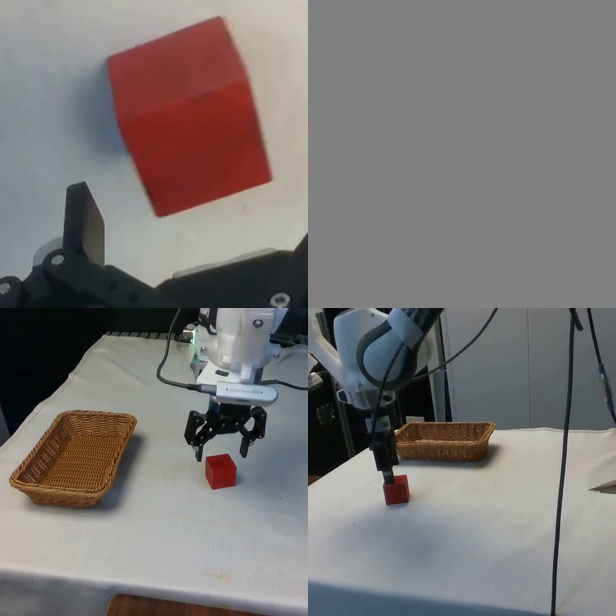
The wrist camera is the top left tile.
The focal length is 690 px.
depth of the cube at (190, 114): 9.7 in
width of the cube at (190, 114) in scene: 1.9 in
